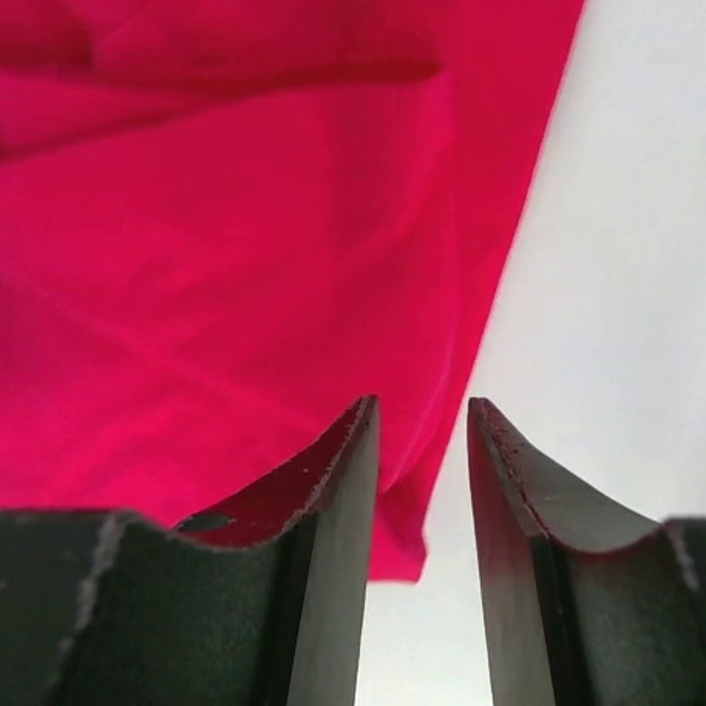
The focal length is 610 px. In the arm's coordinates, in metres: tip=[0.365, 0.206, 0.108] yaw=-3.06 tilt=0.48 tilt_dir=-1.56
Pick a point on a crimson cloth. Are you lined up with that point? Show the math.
Crimson cloth: at (226, 192)
Where the gripper would land: (417, 303)
Error right in the picture ≈ -0.062 m
Error up in the picture ≈ 0.040 m
Picture right, in the arm's axes = (cos(yaw), sin(yaw)) = (cos(-3.06), sin(-3.06)) = (-0.997, -0.082)
Picture up, in the arm's axes = (-sin(yaw), cos(yaw)) = (0.082, -0.997)
Move = error right · picture right + error up · picture up = -0.062 · (-0.997, -0.082) + 0.040 · (0.082, -0.997) = (0.065, -0.035) m
New position = tip + move = (0.365, 0.206) + (0.065, -0.035) = (0.430, 0.171) m
Distance to move = √(0.065² + (-0.035)²) = 0.074 m
Lined up (within 0.02 m)? 0.074 ≥ 0.02, so no
